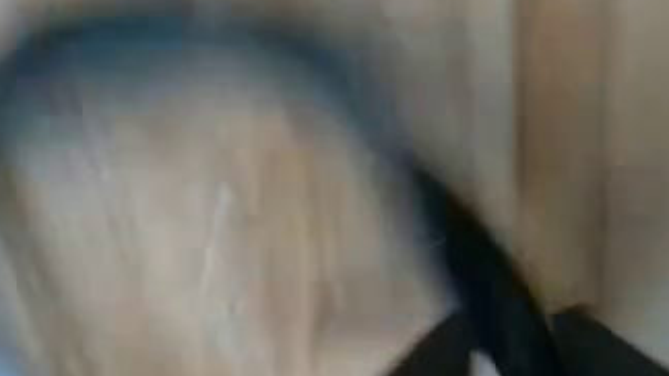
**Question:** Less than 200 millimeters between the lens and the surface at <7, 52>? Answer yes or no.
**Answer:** yes

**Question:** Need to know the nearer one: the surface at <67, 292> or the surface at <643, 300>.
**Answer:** The surface at <643, 300> is nearer.

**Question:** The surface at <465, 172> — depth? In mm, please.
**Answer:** Somewhere near 87 millimeters.

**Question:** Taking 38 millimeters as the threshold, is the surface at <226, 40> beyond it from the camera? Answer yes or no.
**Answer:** yes

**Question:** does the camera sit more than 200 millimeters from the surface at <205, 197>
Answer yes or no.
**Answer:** no

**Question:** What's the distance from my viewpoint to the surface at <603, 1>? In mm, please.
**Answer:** The depth is 70 millimeters.

